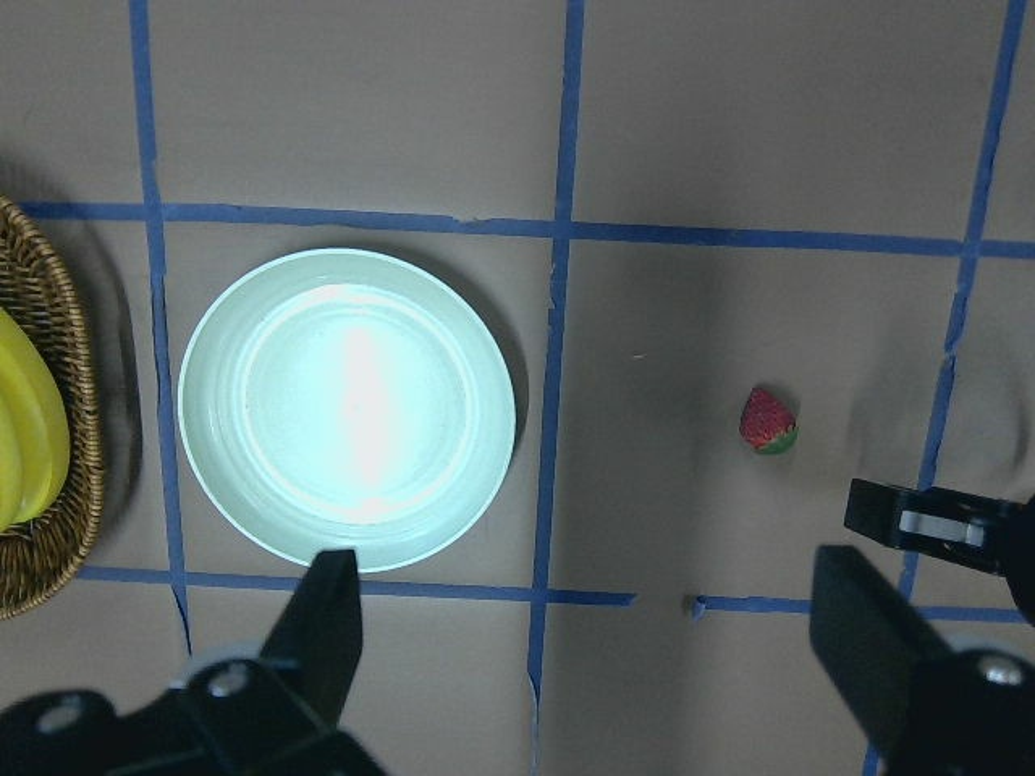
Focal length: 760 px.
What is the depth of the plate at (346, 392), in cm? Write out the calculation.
Physical size ≈ 19.9 cm
Opposite edges: (178, 388), (515, 429)
Size in the image = √((515 − 178)² + (429 − 388)²) = 339 px
Distance = focal length × physical size / size in the image = 760 × 19.9 / 339 = 44.6 cm
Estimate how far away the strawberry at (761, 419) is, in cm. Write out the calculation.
Physical size ≈ 3.6 cm
Opposite edges: (746, 403), (789, 447)
Size in the image = √((789 − 746)² + (447 − 403)²) = 62 px
Distance = focal length × physical size / size in the image = 760 × 3.6 / 62 = 44.1 cm
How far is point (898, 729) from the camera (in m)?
0.109
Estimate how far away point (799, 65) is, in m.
0.415
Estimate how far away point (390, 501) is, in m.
0.474
